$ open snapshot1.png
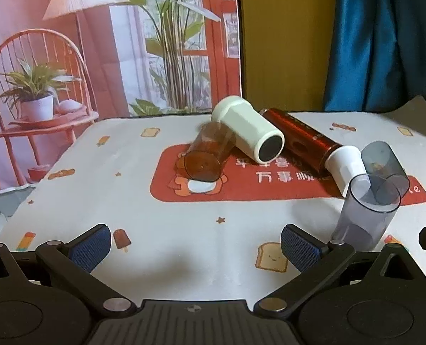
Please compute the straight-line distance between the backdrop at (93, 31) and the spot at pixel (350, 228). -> 81.0 cm.
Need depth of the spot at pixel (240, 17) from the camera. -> 70.8 cm.
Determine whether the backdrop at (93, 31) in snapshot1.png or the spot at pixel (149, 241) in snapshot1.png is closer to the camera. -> The spot at pixel (149, 241) in snapshot1.png.
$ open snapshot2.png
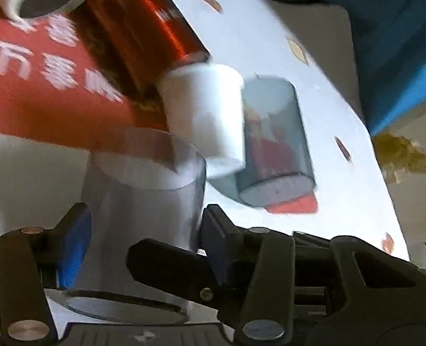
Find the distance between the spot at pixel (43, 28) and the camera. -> 26.0 cm.
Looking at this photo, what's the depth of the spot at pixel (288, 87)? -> 33.1 cm.
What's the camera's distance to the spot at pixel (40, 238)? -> 10.1 cm.
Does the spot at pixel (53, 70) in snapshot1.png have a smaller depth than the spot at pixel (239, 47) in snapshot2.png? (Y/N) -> N.
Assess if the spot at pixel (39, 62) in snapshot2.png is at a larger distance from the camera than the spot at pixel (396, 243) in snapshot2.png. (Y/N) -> N.
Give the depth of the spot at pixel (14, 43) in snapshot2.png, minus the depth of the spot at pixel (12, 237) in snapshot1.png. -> -9.7 cm.
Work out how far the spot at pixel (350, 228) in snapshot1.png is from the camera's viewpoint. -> 27.5 cm.
